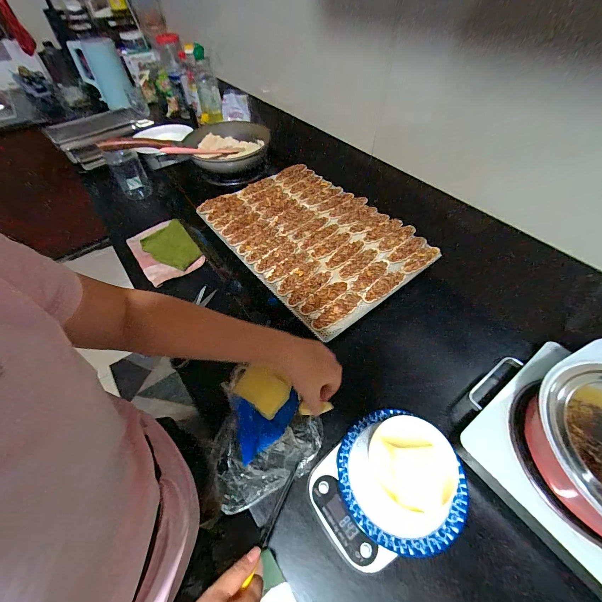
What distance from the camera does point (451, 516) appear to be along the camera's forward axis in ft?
1.23

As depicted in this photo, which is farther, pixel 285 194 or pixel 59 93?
pixel 59 93

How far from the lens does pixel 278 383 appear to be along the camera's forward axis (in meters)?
0.48

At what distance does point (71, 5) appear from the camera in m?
1.47

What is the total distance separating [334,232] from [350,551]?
0.53 meters

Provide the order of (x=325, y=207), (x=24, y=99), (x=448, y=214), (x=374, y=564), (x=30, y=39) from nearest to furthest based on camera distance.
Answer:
(x=374, y=564), (x=448, y=214), (x=325, y=207), (x=30, y=39), (x=24, y=99)

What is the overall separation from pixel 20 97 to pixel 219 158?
2145 mm

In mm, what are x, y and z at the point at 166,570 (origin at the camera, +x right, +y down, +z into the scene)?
(-138, 277, 291)

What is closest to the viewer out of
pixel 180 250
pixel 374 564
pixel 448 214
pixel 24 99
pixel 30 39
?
pixel 374 564

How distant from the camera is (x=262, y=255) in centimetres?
56.5

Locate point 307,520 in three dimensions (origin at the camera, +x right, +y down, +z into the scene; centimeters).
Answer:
(1.0, 32.0, 41.3)

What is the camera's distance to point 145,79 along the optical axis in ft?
5.13

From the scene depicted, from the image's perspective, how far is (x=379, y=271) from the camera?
0.54 m

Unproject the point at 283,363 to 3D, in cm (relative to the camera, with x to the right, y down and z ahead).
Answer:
(-2.4, 8.4, 37.9)

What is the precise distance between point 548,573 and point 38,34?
2.71m

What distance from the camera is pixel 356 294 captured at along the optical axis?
19.88 inches

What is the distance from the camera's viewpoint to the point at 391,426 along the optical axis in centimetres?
41.6

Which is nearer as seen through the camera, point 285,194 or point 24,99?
point 285,194

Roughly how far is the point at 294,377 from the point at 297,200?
462 mm

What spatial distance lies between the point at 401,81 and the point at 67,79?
6.788ft

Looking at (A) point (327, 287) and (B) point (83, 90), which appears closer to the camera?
(A) point (327, 287)

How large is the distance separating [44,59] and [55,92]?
0.16 m

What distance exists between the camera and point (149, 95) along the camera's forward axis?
157.6 centimetres
